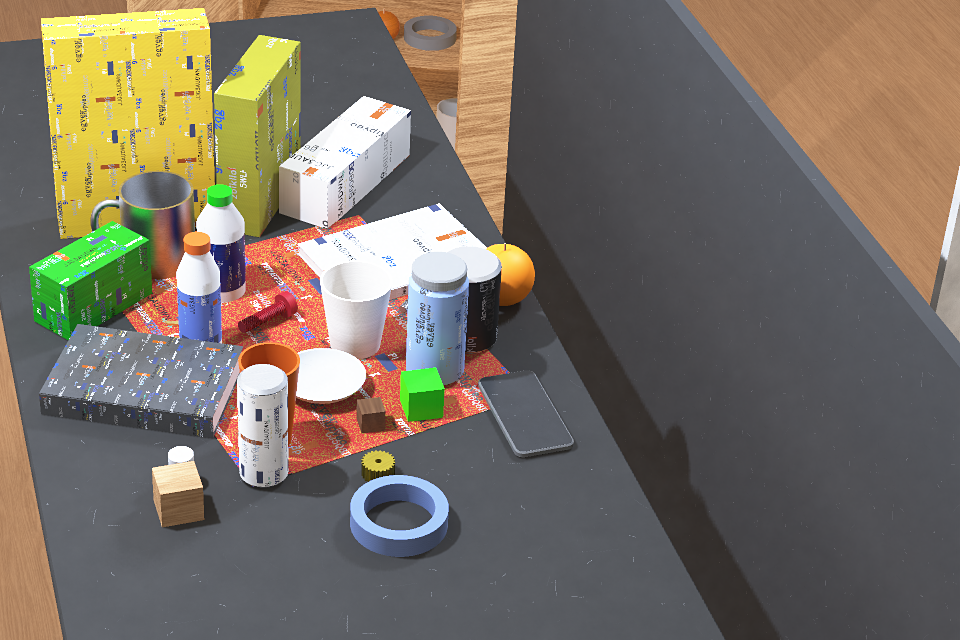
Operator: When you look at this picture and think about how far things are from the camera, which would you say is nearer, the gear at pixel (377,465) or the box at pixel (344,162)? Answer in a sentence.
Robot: The gear is closer.
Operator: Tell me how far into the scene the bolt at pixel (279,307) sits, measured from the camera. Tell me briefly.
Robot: 246 cm, roughly.
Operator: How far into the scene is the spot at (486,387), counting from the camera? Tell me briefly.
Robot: Somewhere near 237 cm.
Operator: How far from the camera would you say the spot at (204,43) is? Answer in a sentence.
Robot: The camera is 248 cm from the spot at (204,43).
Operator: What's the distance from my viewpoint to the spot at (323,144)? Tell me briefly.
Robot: Roughly 267 cm from the viewpoint.
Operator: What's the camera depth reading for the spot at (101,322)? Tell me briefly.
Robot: 245 cm or so.
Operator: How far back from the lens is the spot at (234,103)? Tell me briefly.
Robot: Roughly 251 cm from the viewpoint.
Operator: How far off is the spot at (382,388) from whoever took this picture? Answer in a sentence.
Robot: I'd estimate 237 cm.
